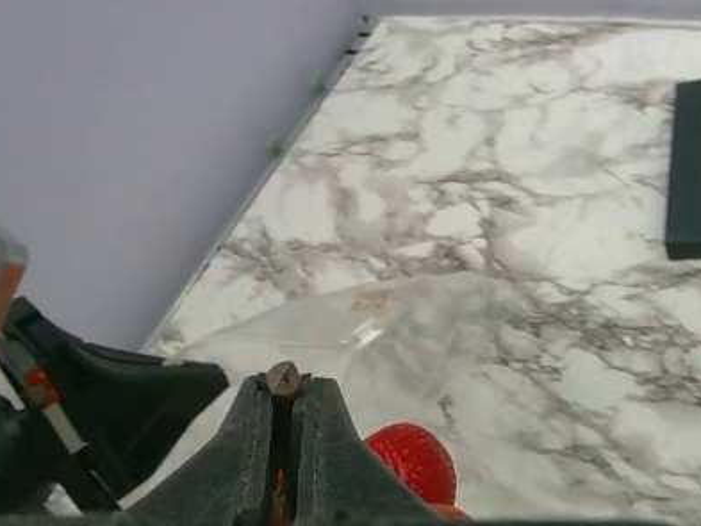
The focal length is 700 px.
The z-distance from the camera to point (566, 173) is 631 millimetres.
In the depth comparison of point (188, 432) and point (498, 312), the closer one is point (188, 432).
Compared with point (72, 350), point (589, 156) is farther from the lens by 327 millimetres.
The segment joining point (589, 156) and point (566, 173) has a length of 25 millimetres.
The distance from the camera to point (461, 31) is 809 millimetres.
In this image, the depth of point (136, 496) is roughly 330 millimetres.
